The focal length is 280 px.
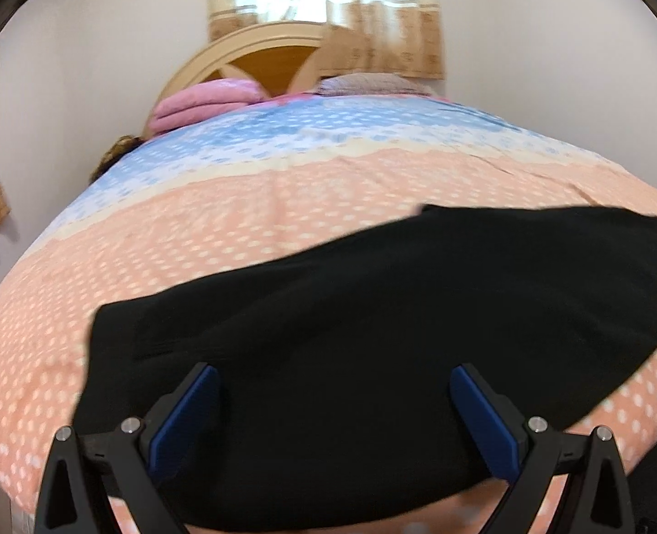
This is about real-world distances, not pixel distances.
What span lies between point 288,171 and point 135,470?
0.365m

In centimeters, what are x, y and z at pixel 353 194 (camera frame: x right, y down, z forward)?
(2.5, -7.3, 27.5)

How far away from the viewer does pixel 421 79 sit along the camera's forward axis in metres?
1.549

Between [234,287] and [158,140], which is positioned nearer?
[234,287]

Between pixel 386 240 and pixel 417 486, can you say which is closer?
pixel 417 486

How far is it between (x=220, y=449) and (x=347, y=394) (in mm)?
55

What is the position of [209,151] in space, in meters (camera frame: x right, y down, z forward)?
(-0.245, -0.241, 0.507)

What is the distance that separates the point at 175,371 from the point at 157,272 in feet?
0.447

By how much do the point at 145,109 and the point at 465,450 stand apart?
217.5 centimetres

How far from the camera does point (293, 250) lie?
0.210 meters

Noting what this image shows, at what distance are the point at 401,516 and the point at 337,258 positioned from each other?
0.138 meters

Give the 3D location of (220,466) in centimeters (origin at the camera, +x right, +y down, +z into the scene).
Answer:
(-4.2, 7.5, 8.1)

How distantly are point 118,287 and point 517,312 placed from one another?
303mm

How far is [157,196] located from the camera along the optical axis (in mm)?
365

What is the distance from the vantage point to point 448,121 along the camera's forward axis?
2.034 ft

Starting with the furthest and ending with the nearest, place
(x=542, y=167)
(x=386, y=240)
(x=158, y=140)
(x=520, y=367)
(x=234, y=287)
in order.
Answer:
1. (x=158, y=140)
2. (x=542, y=167)
3. (x=386, y=240)
4. (x=234, y=287)
5. (x=520, y=367)

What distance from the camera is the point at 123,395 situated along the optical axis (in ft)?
0.343

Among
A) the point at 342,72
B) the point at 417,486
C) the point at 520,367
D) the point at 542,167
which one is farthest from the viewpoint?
the point at 342,72

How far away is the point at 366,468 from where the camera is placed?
7.9 centimetres

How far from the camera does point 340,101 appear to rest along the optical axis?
1023 mm

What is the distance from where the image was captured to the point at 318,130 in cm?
51.5

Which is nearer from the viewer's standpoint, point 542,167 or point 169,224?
point 169,224

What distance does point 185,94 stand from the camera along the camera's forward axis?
1.103 meters
